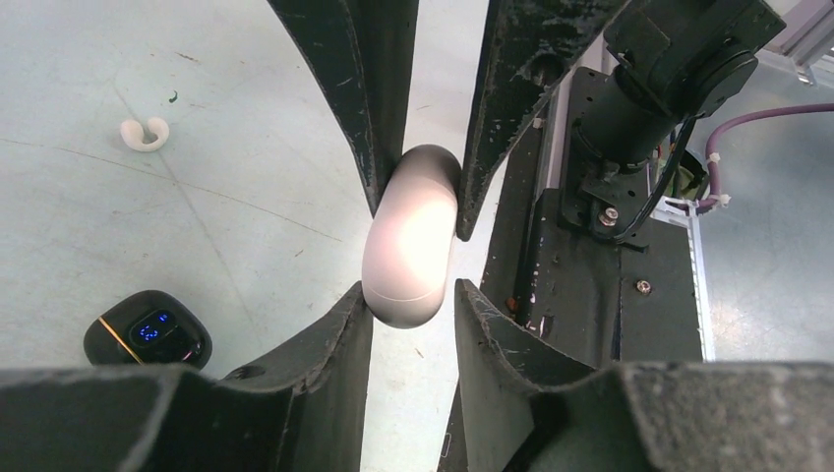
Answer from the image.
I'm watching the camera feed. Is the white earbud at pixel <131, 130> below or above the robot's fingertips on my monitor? Above
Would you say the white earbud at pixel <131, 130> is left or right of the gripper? Left
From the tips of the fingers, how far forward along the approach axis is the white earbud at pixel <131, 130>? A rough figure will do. Around 6 inches
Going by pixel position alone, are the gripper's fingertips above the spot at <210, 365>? Yes
